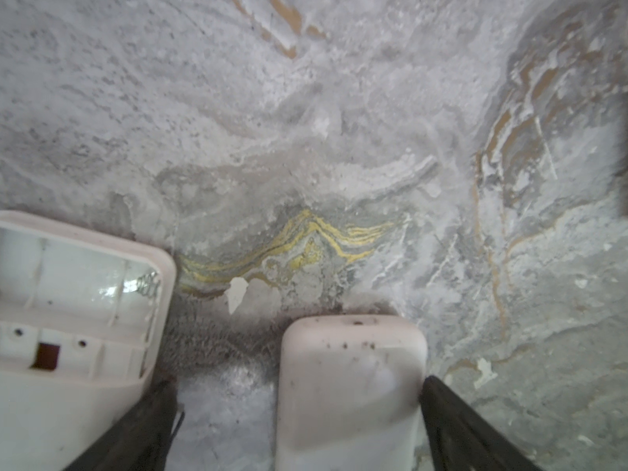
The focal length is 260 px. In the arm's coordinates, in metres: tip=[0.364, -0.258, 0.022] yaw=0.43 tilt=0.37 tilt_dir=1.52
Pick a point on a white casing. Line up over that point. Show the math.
White casing: at (353, 360)
Going straight down, the gripper lands at: (294, 395)
Error right in the picture ≈ 0.019 m
Error up in the picture ≈ 0.015 m
Picture right, in the arm's axes = (cos(yaw), sin(yaw)) = (cos(0.43), sin(0.43)) = (0.909, 0.417)
Picture up, in the arm's axes = (-sin(yaw), cos(yaw)) = (-0.417, 0.909)
Move = error right × picture right + error up × picture up = 0.019 × (0.909, 0.417) + 0.015 × (-0.417, 0.909) = (0.011, 0.022) m
Target = tip + move = (0.364, -0.258) + (0.011, 0.022) = (0.375, -0.236) m
Distance to move = √(0.011² + 0.022²) = 0.025 m
Lined up already (within 0.02 m)? 0.025 ≥ 0.02, so no
